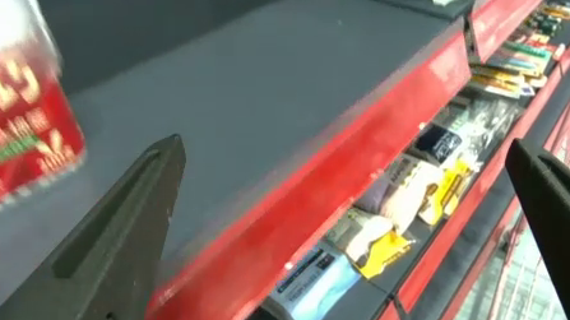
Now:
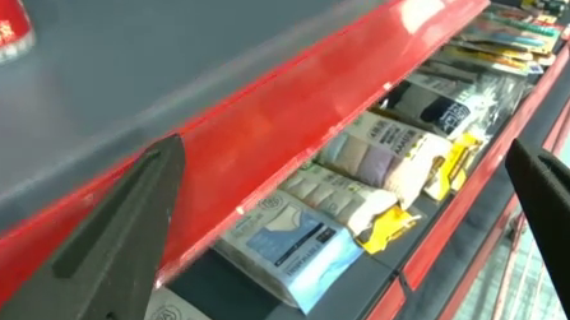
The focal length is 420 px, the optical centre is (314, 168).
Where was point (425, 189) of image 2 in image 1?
[419, 214]
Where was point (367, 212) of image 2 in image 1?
[365, 238]
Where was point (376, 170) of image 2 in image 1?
[373, 197]
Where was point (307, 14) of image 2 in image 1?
[312, 120]
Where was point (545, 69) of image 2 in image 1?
[536, 91]
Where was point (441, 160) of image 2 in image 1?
[435, 187]
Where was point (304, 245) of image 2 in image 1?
[305, 272]
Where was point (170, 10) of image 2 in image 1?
[195, 113]
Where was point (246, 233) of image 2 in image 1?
hidden
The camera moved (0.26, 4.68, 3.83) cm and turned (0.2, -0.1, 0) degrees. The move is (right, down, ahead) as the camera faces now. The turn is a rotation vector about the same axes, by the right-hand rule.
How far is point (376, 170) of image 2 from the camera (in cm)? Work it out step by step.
Match in image 1: (373, 197)
Lens distortion: small
With the camera's turn undone = (373, 197) rotated by (-0.2, 0.1, 0) degrees = (374, 198)
Disparity in y = 198 - 170 = 28 px
Pixels from centre = 198 - 168 = 30 px
Depth = (focal length * move down - pixels from centre * move ahead) / disparity = (420 * 4.68 - 30 * 3.83) / 28 = (1965.6 - 114.9) / 28 = 1850.7 / 28 = 66.1 cm
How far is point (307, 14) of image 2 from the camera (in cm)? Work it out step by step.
Match in image 1: (312, 120)
Lens distortion: small
With the camera's turn undone = (312, 120) rotated by (-0.2, 0.1, 0) degrees = (313, 121)
Disparity in y = 121 - 14 = 107 px
Pixels from centre = 121 - 168 = -47 px
Depth = (focal length * move down - pixels from centre * move ahead) / disparity = (420 * 4.68 - (-47) * 3.83) / 107 = (1965.6 - (-180.01)) / 107 = 2145.61 / 107 = 20.1 cm
